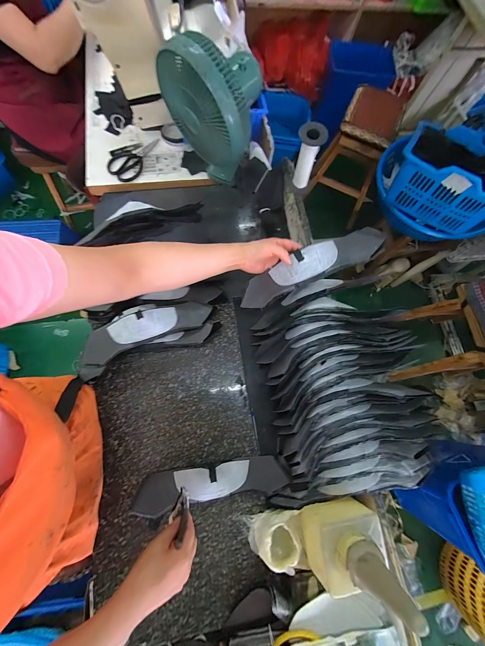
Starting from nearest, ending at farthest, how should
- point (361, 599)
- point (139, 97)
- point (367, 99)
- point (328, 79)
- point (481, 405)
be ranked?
point (361, 599) < point (139, 97) < point (367, 99) < point (481, 405) < point (328, 79)

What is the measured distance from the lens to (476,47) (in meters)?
1.109

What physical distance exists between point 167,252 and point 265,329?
28.2 centimetres

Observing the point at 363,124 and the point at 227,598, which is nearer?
the point at 227,598

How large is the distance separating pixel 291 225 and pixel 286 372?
0.427m

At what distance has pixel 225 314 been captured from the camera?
0.620 meters

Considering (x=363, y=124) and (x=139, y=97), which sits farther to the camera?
(x=363, y=124)

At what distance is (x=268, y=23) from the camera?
1.269 m

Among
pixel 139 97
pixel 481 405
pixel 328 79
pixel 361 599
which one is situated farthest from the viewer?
pixel 328 79

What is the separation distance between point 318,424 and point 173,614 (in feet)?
1.423

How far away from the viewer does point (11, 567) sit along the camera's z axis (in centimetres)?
18.5

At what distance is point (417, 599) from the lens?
1044 mm

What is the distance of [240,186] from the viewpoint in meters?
0.729

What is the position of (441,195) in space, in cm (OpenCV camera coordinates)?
(65.4, -41.9, 80.4)

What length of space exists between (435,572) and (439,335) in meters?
1.127

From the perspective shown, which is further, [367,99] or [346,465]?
[367,99]

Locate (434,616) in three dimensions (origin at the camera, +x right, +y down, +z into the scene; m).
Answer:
(0.820, 1.253, 1.045)

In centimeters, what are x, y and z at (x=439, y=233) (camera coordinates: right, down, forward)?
(76.9, -34.9, 95.8)

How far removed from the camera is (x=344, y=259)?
0.495 metres

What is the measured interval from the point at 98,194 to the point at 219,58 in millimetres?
496

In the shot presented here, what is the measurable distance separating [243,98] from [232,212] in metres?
0.247

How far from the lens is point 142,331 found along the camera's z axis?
20.46 inches

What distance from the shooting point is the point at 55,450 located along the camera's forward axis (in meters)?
0.224
